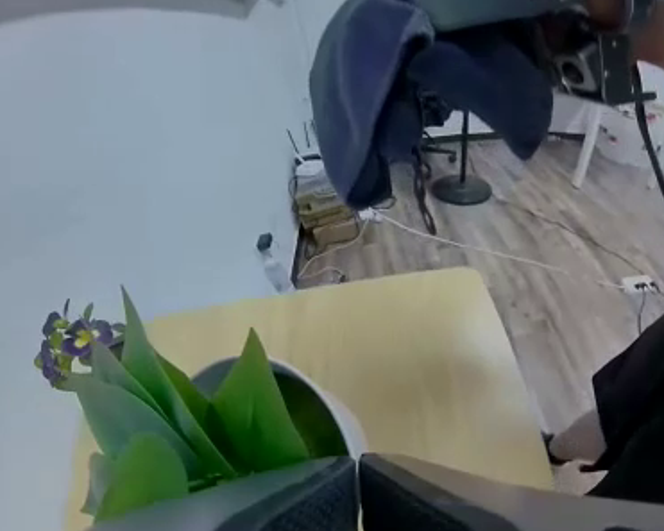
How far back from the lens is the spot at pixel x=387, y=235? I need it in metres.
around 1.61m
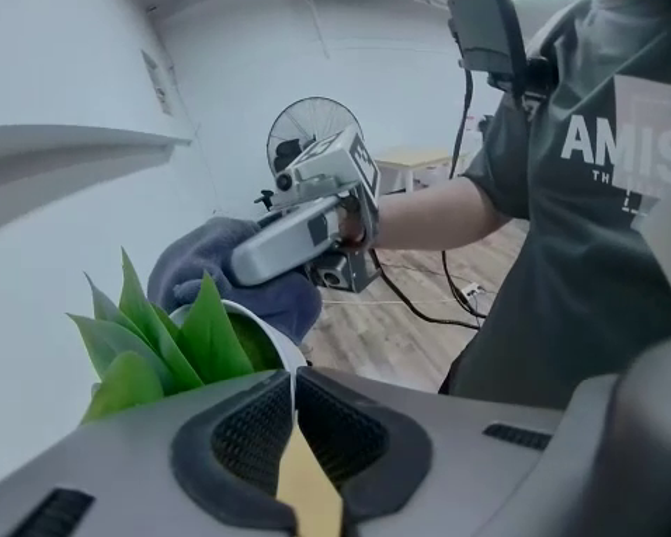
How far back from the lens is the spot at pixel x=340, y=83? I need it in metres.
around 1.99m
